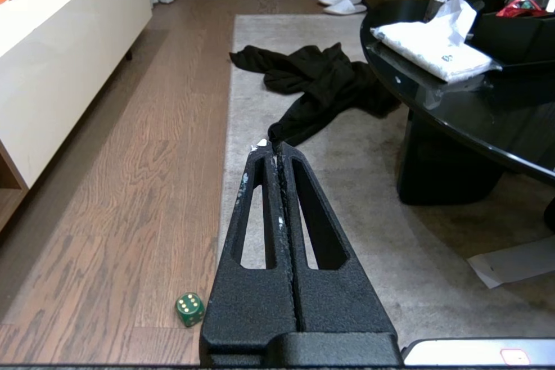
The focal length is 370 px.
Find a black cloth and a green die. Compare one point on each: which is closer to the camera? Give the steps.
Black cloth: at (322, 84), depth ≈ 125.7 cm
Green die: at (190, 310), depth ≈ 72.9 cm
Comparison: 72.9 < 125.7
Closer to the camera: green die
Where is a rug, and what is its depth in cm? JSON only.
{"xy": [366, 201], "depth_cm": 97.5}
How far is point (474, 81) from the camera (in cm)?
61.8
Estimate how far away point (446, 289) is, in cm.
78.4
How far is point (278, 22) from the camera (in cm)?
188.4
